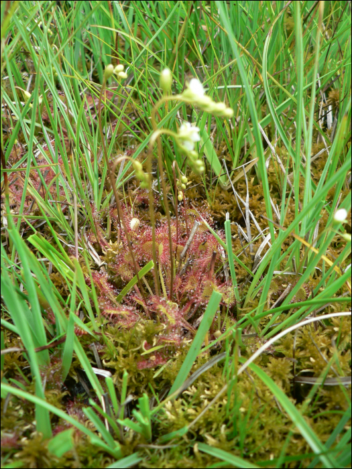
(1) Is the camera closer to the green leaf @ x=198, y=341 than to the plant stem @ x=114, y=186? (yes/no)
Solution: Yes
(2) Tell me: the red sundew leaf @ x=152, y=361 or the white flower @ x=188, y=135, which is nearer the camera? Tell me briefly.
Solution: It looks like the white flower is nearer.
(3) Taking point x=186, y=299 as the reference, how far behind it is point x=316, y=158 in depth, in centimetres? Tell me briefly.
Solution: That's about 5.8 cm.
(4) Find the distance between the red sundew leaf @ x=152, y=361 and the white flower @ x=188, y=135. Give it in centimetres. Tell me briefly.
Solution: Straight line: 8.6 cm.
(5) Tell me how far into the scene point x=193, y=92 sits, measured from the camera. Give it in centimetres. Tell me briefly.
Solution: Around 13.1 cm.
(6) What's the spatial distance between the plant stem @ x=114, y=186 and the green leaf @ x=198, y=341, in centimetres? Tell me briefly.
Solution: About 7.0 cm apart.
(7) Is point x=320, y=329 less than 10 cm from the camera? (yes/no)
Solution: No
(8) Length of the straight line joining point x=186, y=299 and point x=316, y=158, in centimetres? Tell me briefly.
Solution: Around 12.0 cm, point to point.
